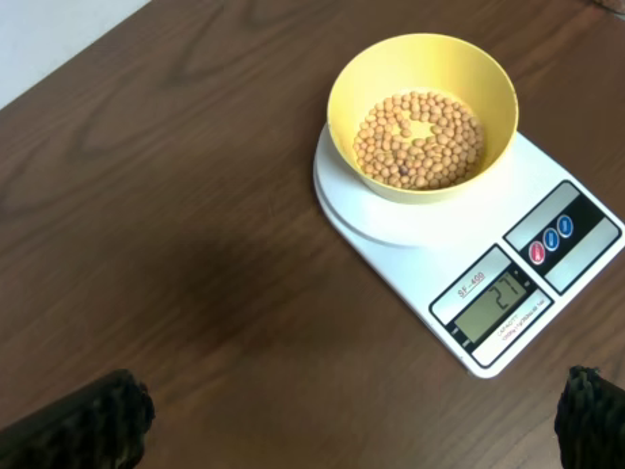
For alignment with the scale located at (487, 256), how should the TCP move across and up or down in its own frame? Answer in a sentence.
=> The gripper should go 0.090 m to the right and 0.070 m down.
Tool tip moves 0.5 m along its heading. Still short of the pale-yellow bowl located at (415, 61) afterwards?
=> No.
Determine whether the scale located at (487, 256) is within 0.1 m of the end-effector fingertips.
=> No.
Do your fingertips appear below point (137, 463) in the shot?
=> No.
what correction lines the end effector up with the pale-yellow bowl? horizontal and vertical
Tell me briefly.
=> Jog 0.041 m to the right and 0.051 m up.
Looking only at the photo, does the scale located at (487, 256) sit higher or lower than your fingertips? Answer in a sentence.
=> In the photo, the scale located at (487, 256) appears higher than the fingertips.
